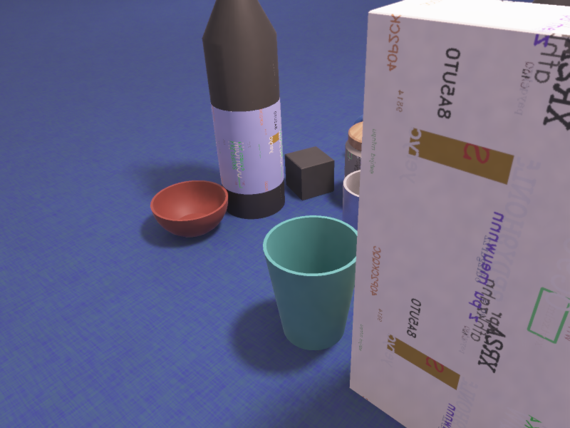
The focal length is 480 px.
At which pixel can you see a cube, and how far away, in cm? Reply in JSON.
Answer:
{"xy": [309, 172], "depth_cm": 66.8}

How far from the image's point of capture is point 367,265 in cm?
33.6

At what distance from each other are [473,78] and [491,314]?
0.453 ft

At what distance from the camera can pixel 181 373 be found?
0.444 m

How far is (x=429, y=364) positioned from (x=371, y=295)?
0.202 feet

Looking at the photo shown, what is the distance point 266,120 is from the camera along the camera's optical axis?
1.916ft

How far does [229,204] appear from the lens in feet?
2.154

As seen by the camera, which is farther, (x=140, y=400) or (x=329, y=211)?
(x=329, y=211)

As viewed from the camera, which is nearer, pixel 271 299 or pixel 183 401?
pixel 183 401

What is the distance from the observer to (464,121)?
9.43 inches

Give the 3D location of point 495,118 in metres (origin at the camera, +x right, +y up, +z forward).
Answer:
(0.101, 0.046, 0.228)

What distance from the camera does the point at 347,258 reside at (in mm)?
458

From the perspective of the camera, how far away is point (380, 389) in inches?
15.38

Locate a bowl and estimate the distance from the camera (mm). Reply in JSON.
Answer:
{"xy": [190, 207], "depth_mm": 665}

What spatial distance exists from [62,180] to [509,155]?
2.355 feet

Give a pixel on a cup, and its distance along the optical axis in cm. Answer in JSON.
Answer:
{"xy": [308, 294], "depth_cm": 40.6}

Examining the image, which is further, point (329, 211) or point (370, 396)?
point (329, 211)

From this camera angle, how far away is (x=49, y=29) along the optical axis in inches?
69.43

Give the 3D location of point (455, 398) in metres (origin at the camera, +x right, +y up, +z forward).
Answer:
(0.119, -0.129, 0.332)

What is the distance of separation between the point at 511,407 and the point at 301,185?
1.387 ft
